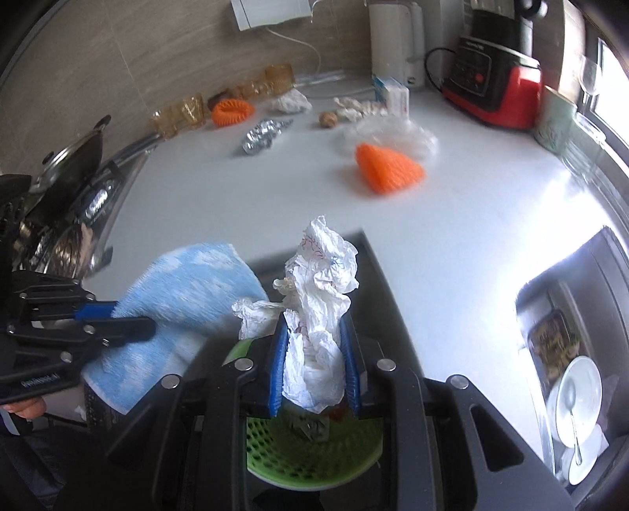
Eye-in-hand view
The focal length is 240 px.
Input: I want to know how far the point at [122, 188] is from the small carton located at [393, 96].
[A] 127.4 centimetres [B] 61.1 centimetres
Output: [B]
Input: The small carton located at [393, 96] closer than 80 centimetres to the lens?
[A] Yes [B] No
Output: [A]
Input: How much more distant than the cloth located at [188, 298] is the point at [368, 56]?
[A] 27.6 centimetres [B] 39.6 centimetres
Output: [B]
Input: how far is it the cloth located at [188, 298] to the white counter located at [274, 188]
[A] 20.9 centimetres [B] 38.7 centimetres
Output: [A]
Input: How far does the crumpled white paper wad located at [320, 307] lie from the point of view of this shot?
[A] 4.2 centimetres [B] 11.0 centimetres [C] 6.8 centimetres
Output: [B]
